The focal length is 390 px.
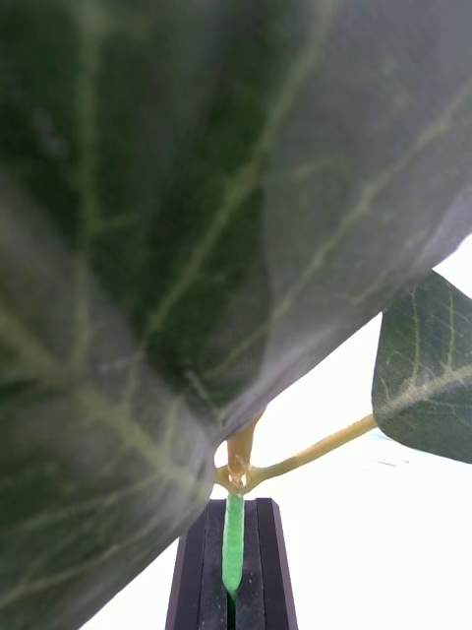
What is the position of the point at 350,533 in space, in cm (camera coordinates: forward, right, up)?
(36.0, 11.0, -20.5)

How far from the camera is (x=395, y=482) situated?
1.213 feet

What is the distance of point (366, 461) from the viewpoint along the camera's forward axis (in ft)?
1.223

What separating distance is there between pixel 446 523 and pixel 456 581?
0.164 ft

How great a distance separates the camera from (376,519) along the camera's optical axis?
36.3cm

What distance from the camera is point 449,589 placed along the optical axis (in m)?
0.354

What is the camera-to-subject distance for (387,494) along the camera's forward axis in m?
0.367

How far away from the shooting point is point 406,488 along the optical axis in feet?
1.212

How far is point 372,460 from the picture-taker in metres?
0.373

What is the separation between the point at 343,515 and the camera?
36.2 cm

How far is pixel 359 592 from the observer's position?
350 mm

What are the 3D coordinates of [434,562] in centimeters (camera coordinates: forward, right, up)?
(35.8, 18.8, -23.2)

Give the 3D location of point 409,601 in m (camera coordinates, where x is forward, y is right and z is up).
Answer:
(0.351, 0.161, -0.264)
